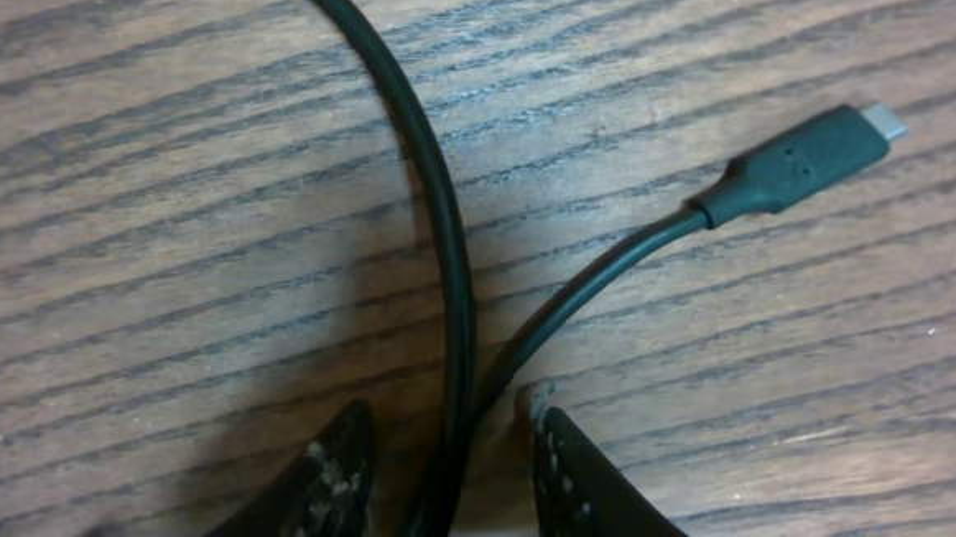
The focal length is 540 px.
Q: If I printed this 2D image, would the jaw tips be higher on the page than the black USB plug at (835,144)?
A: Nope.
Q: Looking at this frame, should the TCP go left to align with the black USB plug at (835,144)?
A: Nope.
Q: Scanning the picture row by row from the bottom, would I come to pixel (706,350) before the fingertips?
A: Nope.
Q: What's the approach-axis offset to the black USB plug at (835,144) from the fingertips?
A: The approach-axis offset between the TCP and the black USB plug at (835,144) is 2.7 cm.
